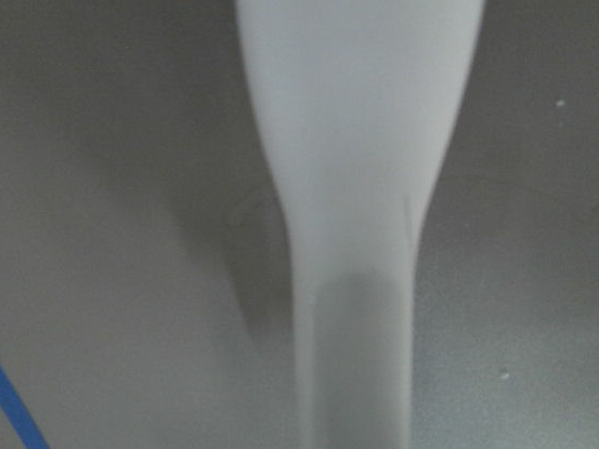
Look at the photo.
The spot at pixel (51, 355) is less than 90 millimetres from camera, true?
no
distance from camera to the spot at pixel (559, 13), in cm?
12.4 centimetres
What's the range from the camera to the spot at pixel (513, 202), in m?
0.150 metres
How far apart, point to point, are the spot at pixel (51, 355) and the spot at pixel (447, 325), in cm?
14.4 centimetres
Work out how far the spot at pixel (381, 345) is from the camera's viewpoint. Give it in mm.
135 millimetres
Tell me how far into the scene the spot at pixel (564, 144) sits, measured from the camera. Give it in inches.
5.5 inches
